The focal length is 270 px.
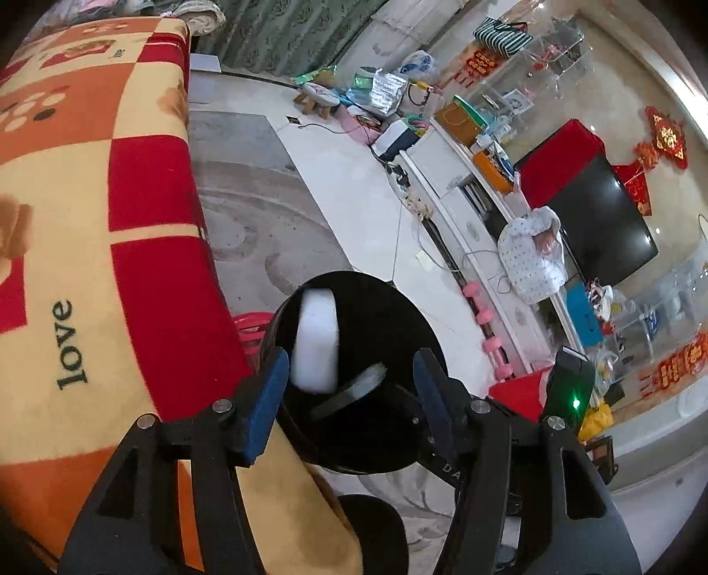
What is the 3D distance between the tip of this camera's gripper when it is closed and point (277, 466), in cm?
9.3

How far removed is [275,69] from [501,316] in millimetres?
2291

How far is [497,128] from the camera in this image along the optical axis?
130.0cm

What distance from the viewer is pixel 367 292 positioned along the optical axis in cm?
30.3

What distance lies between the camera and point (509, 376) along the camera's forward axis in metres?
1.24

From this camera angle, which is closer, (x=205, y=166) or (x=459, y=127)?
(x=205, y=166)

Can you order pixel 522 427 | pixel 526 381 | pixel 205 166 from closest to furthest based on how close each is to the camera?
pixel 522 427
pixel 205 166
pixel 526 381

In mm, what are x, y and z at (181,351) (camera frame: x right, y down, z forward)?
(-105, 38, 142)

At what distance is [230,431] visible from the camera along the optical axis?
6.7cm

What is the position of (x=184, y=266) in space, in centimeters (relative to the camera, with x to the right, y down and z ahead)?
(-11.8, -1.6, 16.8)

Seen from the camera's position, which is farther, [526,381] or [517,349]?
[517,349]

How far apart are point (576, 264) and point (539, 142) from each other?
808 mm

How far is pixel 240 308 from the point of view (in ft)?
2.23

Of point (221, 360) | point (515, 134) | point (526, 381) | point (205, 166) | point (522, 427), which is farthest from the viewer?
point (515, 134)

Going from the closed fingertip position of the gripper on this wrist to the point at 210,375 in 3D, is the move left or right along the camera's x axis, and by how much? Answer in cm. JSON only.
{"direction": "left", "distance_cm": 8.6}

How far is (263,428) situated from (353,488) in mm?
716

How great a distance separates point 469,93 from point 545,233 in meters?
1.11

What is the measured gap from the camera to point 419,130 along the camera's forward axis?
1.49 meters

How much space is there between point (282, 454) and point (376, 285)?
19.9 cm

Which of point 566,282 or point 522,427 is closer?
point 522,427

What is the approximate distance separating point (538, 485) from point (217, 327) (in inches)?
7.47

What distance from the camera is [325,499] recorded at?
0.16m

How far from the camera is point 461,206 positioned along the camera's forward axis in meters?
1.39

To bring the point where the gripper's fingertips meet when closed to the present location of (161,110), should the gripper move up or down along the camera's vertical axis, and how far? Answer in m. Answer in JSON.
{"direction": "up", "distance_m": 0.247}

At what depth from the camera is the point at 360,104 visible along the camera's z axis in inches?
61.46

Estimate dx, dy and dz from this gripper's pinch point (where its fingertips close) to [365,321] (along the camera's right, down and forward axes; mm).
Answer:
(18, 4, 198)

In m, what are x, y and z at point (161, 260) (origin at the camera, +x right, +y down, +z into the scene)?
(-0.133, -0.020, 0.158)
